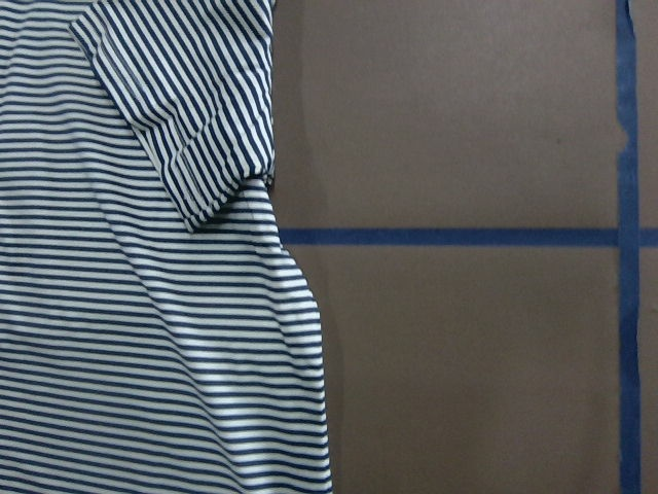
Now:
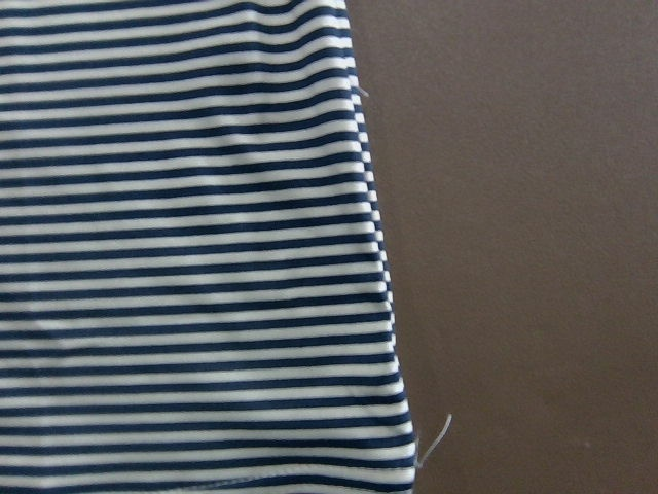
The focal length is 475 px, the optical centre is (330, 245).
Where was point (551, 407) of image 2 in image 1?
out of view
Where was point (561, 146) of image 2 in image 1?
out of view
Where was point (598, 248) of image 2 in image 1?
out of view
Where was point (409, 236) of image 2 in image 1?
out of view
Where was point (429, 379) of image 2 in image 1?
out of view
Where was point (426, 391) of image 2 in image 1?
out of view
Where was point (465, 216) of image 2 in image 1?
out of view
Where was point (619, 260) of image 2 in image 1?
out of view
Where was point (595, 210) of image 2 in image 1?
out of view
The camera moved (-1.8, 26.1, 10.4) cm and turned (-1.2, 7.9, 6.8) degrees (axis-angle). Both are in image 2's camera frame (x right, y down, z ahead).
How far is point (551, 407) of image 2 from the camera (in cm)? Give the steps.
Match in image 1: out of view, so can't triangulate
Depth by eye: about 15.3 cm
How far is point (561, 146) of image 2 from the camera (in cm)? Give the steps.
Match in image 1: out of view, so can't triangulate
Depth by eye: about 15.5 cm
